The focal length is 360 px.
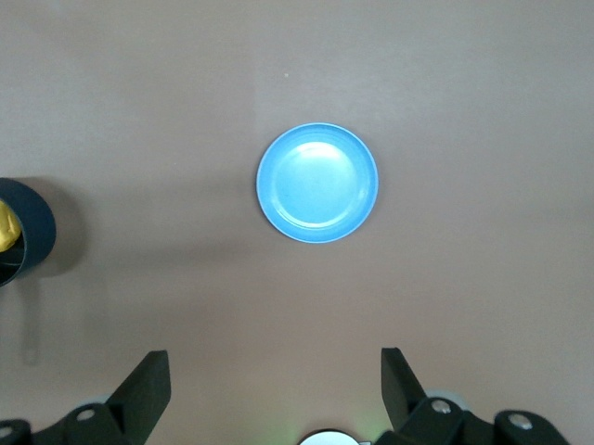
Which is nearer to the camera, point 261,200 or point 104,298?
point 261,200

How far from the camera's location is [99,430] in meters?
0.096

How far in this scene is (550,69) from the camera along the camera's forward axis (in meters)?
0.577

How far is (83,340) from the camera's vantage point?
657 millimetres

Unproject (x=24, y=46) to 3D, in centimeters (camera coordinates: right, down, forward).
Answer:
(-41.4, -26.8, 53.8)

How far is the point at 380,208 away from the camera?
620 mm

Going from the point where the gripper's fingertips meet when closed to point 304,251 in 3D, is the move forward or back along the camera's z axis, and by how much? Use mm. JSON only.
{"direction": "forward", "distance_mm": 470}

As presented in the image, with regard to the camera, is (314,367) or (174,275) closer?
(174,275)

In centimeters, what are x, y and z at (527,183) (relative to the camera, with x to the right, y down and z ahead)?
(39.8, -7.1, 62.0)

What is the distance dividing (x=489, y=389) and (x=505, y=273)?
0.827 feet

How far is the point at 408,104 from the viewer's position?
581 millimetres

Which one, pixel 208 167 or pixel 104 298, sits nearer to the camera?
pixel 208 167

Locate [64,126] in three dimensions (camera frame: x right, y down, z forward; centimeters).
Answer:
(-37.4, -15.6, 56.7)

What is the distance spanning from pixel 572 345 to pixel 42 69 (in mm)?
1060

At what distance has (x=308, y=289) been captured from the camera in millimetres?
651

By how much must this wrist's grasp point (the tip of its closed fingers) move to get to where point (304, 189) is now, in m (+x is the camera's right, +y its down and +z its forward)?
(0.020, -0.117, 0.436)

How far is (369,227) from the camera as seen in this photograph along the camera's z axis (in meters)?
0.628

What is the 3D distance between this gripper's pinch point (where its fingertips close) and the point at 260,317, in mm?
513

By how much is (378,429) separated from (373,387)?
101 millimetres

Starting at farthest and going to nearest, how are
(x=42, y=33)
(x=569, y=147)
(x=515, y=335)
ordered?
(x=515, y=335) → (x=569, y=147) → (x=42, y=33)

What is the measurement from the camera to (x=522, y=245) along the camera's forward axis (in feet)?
2.125

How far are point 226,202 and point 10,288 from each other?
1.364ft

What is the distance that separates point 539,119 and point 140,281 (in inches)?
29.10

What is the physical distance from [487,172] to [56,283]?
30.64 inches

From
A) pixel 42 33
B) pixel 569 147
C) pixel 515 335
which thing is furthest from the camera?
pixel 515 335

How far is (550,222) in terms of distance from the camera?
2.098ft

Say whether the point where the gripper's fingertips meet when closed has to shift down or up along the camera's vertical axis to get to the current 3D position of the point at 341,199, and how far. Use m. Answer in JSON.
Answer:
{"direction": "up", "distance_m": 0.101}
